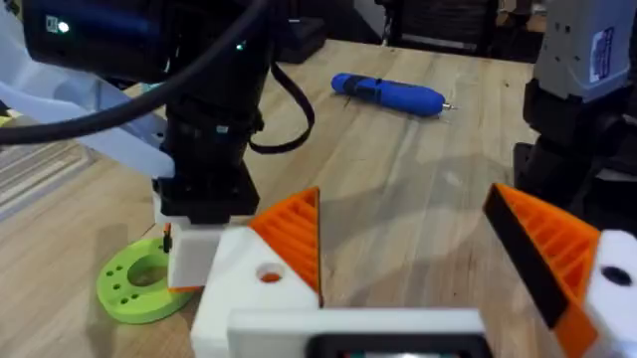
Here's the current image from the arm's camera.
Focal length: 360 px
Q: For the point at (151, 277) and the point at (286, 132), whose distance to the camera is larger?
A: The point at (286, 132) is the more distant one.
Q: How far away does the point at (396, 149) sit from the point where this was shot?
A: About 53.2 cm from the camera.
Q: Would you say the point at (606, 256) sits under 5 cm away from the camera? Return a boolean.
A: False
